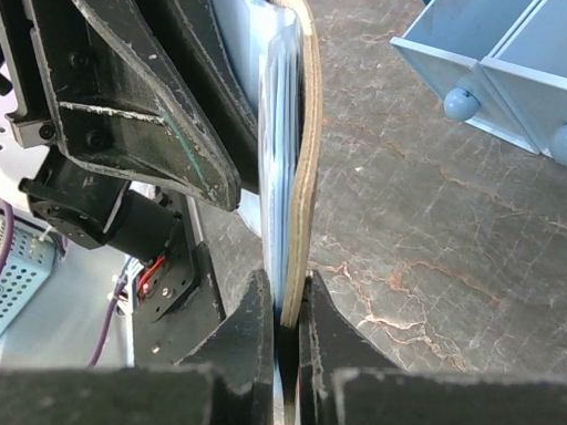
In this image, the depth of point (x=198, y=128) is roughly 14.8 cm.
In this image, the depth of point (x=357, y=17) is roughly 47.8 cm.
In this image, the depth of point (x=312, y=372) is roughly 7.4 cm.
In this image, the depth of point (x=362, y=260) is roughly 31.6 cm.
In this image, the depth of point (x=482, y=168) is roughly 28.2 cm.
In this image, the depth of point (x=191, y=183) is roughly 16.0 cm.
